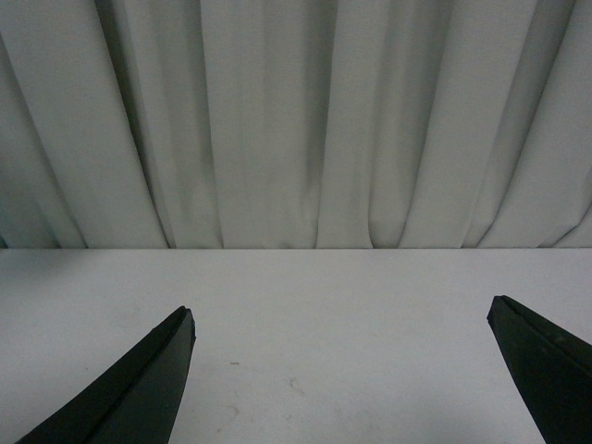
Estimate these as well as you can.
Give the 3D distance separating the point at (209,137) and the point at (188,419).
31.9 cm
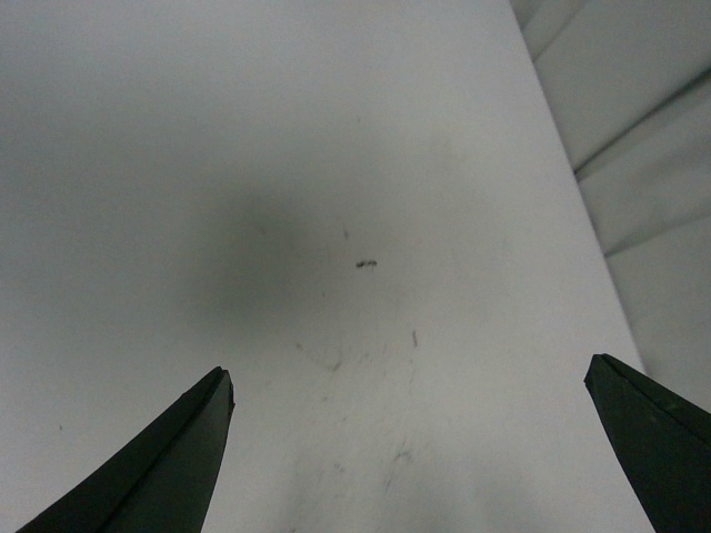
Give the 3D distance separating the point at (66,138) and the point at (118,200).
4.4 cm
